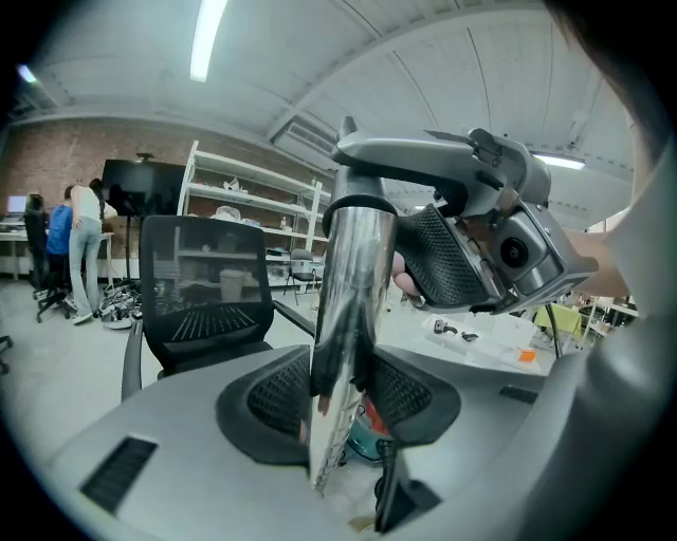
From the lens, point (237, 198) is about 2.11 meters away.
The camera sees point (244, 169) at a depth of 2.00 meters.
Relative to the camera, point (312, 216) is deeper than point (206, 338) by 2.36 meters.
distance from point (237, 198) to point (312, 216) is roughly 1.30 meters
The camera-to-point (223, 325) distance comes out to 0.54 meters.
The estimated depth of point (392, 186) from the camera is 4.49 meters.
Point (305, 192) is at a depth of 3.04 meters.
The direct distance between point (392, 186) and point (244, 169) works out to 4.11 meters.
